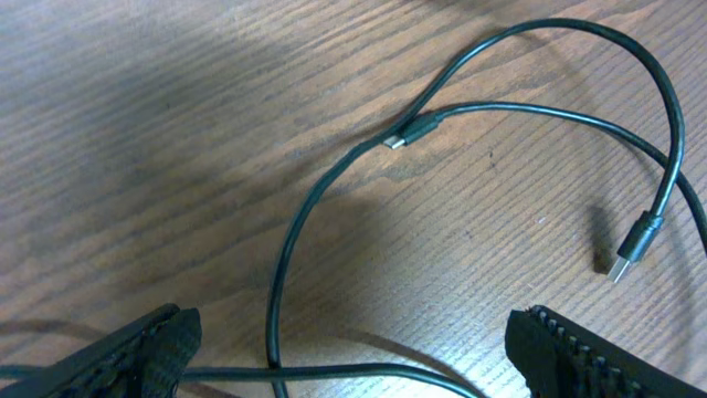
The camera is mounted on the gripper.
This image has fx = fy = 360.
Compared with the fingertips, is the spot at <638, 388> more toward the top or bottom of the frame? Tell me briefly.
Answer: The spot at <638, 388> is nearer the bottom of the frame than the fingertips.
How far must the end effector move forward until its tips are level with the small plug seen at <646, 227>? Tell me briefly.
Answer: Approximately 7.0 centimeters.
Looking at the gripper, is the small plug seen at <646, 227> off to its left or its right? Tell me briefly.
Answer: Hmm, right.
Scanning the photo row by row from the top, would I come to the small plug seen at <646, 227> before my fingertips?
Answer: Yes.
